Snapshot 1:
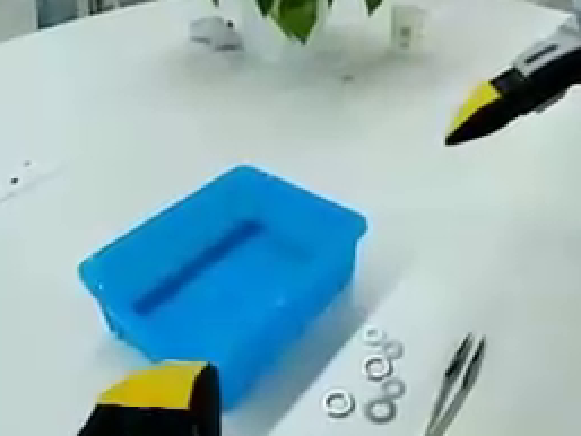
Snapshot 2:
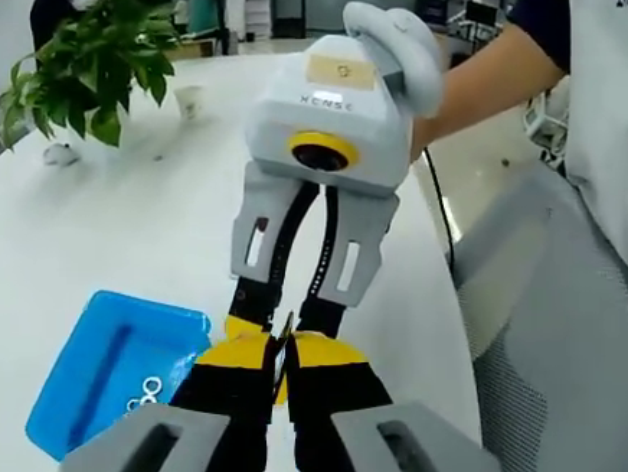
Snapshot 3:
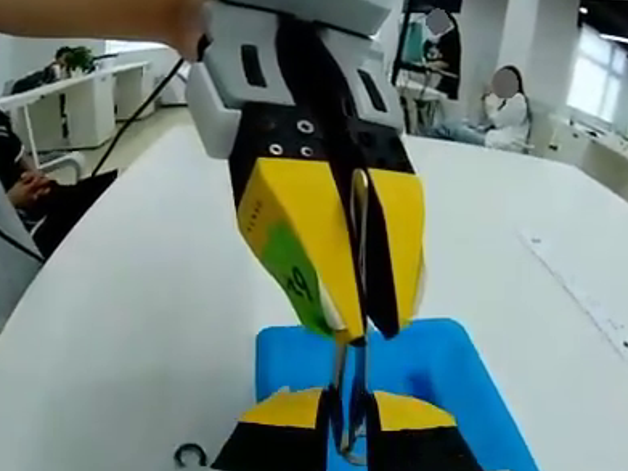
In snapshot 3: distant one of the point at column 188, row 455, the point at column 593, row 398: The point at column 593, row 398
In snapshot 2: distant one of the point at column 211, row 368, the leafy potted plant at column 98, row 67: The leafy potted plant at column 98, row 67
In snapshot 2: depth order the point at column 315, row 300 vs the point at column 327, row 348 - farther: The point at column 315, row 300
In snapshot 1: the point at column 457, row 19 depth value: 1.09 m
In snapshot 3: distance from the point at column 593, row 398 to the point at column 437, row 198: 0.36 m
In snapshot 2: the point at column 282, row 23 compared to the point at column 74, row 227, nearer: The point at column 74, row 227
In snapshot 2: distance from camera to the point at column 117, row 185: 0.45 m
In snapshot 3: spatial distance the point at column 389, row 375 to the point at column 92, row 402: 0.20 m
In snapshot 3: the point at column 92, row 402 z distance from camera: 0.17 m
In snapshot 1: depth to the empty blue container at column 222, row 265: 0.36 m
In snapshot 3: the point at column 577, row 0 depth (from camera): 2.48 m
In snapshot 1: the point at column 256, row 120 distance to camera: 0.57 m
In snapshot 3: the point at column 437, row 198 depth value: 0.48 m
